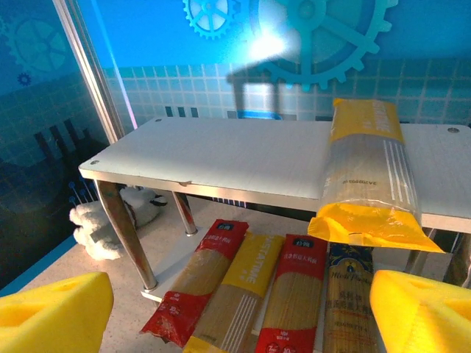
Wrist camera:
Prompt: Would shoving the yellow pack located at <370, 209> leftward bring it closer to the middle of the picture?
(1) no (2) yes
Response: 2

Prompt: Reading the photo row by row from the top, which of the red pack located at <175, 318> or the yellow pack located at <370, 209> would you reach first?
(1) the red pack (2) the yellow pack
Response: 2

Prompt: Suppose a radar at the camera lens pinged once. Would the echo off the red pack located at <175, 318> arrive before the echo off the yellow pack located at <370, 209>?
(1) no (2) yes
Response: 1

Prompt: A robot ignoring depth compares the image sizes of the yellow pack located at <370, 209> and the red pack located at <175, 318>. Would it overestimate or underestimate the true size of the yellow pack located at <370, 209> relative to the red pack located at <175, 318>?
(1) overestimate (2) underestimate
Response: 1

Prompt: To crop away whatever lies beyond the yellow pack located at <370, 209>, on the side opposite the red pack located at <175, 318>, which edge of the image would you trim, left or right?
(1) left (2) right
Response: 2

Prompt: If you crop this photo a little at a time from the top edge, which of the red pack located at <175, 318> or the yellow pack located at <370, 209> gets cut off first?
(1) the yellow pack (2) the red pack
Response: 1

